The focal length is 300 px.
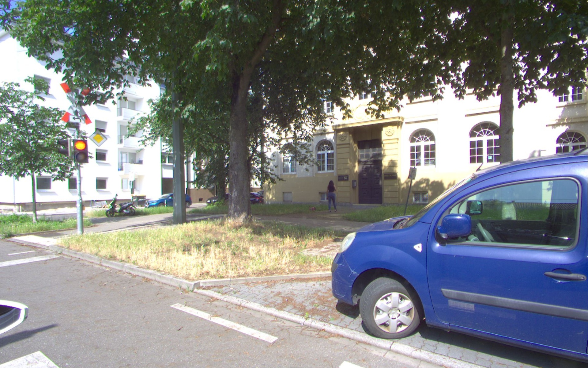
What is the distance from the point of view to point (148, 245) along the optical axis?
6685 mm

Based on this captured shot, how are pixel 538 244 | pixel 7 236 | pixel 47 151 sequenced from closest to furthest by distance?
pixel 538 244 < pixel 7 236 < pixel 47 151

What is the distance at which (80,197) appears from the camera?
94.5 ft

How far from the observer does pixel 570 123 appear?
19.3 m

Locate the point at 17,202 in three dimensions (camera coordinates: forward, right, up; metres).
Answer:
(25.00, -23.05, -1.01)

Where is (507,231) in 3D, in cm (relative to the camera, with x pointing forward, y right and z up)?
(372, 264, -50)

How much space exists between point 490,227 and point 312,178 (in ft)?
65.3

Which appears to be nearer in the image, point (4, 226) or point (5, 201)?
point (4, 226)

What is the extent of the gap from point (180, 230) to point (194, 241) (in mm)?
1731

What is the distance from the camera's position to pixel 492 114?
16318 millimetres

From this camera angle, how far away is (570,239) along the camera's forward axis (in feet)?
10.4

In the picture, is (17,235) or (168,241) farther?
(17,235)

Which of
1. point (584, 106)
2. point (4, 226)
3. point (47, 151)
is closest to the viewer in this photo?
point (4, 226)

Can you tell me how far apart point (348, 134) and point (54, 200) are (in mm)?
26431

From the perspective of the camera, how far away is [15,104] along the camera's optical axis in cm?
1248

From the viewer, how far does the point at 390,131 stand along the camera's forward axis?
18826 mm

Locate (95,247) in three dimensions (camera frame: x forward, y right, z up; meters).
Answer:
(6.84, -4.54, -1.26)

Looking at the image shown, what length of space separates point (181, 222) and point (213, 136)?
6653mm

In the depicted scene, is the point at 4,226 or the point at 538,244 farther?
the point at 4,226

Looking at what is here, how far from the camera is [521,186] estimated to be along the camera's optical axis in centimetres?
248

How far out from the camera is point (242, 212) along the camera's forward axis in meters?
9.81

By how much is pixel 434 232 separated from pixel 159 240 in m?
6.91

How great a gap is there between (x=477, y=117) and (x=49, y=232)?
67.8 feet
